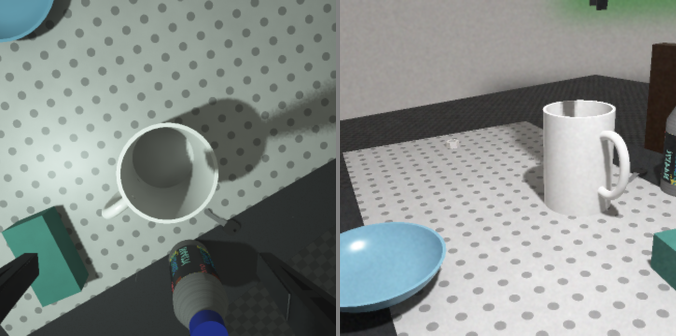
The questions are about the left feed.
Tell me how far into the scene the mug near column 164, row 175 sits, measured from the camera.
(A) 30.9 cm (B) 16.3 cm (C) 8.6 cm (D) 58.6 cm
A
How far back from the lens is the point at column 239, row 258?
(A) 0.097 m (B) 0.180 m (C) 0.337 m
C
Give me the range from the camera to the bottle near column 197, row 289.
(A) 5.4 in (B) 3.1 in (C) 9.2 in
C
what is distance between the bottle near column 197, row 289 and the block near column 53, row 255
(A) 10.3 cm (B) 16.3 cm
B
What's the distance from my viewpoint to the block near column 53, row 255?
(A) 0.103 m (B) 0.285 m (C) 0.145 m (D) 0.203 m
B
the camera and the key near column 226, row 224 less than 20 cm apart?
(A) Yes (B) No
B
